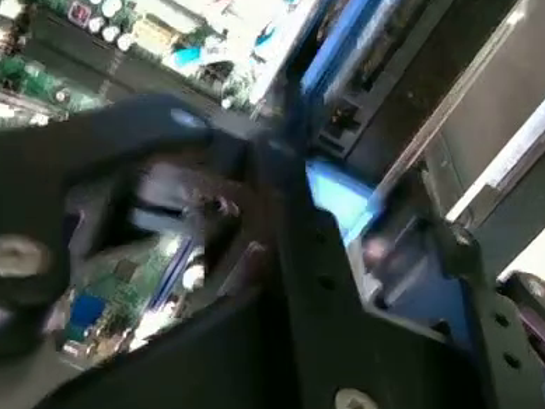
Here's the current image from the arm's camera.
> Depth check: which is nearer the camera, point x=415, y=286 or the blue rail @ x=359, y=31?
Point x=415, y=286.
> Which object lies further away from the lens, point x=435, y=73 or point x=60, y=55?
Point x=60, y=55.
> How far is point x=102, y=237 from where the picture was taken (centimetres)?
10.0cm.
